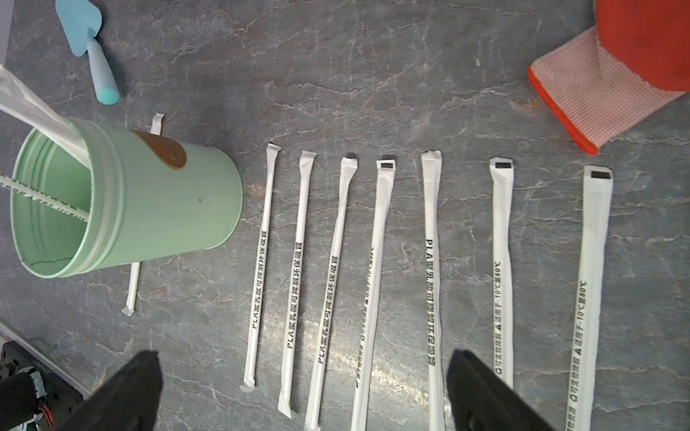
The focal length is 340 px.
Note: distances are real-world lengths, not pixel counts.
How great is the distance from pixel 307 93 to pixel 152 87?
0.709 ft

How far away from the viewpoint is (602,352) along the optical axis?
0.25 m

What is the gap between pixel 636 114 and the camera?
0.769ft

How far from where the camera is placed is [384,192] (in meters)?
0.29

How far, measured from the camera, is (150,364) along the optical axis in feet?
0.30

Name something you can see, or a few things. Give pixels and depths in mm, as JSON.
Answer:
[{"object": "blue trowel", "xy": [88, 42], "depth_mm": 401}, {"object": "red glove", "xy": [675, 6], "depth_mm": 221}, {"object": "container", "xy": [150, 202], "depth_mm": 233}]

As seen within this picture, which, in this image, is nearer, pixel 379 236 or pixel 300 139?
pixel 379 236

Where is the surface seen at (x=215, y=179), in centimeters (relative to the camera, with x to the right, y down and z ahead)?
(-12.2, -3.2, 30.2)

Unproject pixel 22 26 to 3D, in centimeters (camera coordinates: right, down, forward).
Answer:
(-54.3, -29.6, 47.3)

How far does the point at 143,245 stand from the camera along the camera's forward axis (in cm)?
24.2

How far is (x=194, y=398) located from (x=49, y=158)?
0.888 feet

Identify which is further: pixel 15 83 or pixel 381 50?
pixel 381 50

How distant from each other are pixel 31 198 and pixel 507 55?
380mm

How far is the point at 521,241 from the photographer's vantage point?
0.26 meters

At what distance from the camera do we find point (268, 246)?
0.33 meters

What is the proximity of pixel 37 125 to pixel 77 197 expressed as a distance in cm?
10.7

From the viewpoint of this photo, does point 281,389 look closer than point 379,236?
No

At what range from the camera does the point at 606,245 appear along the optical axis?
0.810ft
